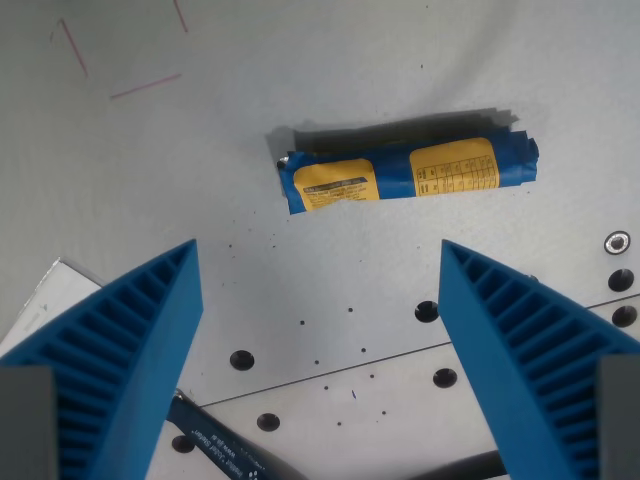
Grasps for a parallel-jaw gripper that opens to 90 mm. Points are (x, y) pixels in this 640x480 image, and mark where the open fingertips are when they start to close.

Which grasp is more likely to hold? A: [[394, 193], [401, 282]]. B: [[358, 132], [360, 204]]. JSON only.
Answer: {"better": "B", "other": "finger_hits_object"}

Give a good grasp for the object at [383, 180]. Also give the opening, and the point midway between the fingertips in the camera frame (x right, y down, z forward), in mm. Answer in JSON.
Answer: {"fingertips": [[400, 126], [407, 205]], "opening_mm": 52, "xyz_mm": [51, -50, 382]}

